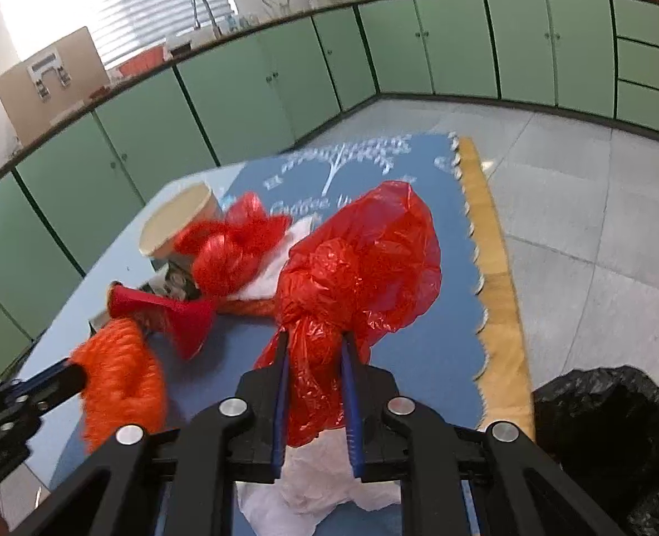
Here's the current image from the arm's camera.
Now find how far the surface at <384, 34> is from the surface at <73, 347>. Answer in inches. Close to 93.2 in.
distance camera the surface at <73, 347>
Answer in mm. Roughly 321 mm.
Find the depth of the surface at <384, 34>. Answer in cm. About 187.7 cm.
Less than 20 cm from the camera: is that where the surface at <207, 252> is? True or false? false
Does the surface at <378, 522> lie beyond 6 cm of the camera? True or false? true
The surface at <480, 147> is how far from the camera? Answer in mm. 1411 mm from the camera.
